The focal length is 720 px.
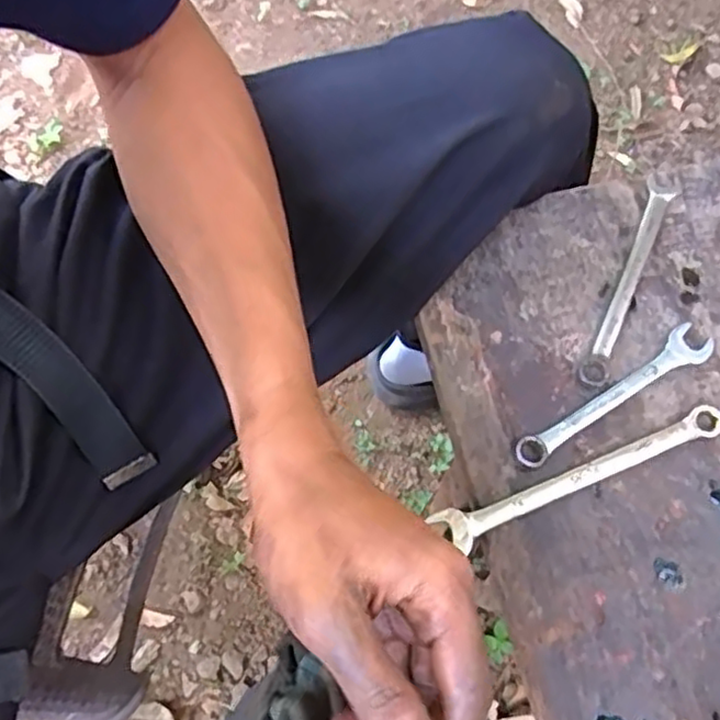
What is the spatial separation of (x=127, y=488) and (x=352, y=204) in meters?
0.225

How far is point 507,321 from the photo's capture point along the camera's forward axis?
1.478 feet

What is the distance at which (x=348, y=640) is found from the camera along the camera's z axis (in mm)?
243

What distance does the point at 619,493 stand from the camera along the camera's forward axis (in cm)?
40.6

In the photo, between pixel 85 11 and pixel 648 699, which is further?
pixel 648 699

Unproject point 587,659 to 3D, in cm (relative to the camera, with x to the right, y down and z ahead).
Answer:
(12.0, 15.7, 37.4)

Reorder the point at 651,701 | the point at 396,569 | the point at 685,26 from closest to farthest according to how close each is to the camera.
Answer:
1. the point at 396,569
2. the point at 651,701
3. the point at 685,26

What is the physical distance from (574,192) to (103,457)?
344mm

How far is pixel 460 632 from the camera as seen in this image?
253 millimetres

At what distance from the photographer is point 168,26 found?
0.359 meters

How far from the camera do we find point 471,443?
1.378 feet

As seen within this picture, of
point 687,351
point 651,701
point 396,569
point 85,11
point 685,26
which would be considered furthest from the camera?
point 685,26

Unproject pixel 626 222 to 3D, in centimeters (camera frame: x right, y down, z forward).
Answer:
(17.5, -9.1, 47.1)

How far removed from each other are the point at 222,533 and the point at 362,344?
459 millimetres

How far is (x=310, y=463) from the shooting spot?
0.280 metres

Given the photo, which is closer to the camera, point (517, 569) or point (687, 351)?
point (517, 569)

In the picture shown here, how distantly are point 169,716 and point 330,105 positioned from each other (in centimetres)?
64.5

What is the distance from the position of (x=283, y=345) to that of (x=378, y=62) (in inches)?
7.43

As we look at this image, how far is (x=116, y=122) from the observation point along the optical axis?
370 millimetres

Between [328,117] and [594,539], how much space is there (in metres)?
0.275

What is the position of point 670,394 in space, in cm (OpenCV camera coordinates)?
(18.6, 2.1, 42.6)

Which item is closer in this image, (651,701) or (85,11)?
(85,11)

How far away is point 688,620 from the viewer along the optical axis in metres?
0.379
